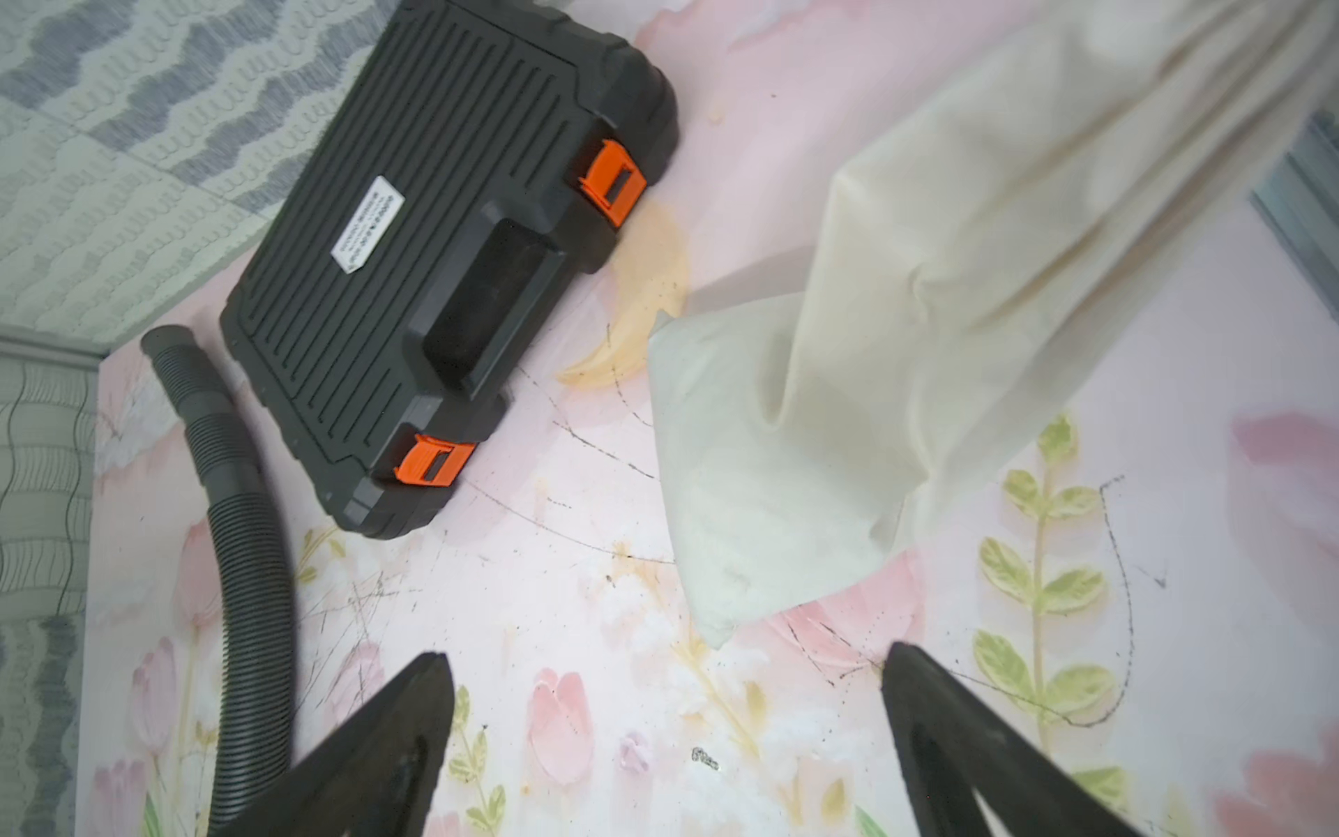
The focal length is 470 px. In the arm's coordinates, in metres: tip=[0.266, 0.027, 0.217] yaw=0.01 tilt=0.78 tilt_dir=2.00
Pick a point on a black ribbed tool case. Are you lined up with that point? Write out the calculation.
Black ribbed tool case: pixel (499, 137)
Where the gripper would land, going straight down: (792, 578)
Error right in the picture: about -0.172 m
Error up in the picture: about 0.270 m
Picture right, in the arm's axes = (cos(yaw), sin(yaw)) = (cos(0.01), sin(0.01)) = (1.000, 0.010)
Picture up, in the arm's axes = (-sin(yaw), cos(yaw)) = (-0.010, 1.000)
Move = error right * picture right + error up * picture up = -0.172 * (1.000, 0.010) + 0.270 * (-0.010, 1.000) = (-0.175, 0.268) m
Target = tip + move = (0.266, 0.027) + (-0.175, 0.268) = (0.091, 0.295) m
Distance to move = sqrt((-0.175)^2 + 0.268^2) = 0.320 m
Lined up (within 0.02 m)? 0.320 >= 0.02, so no
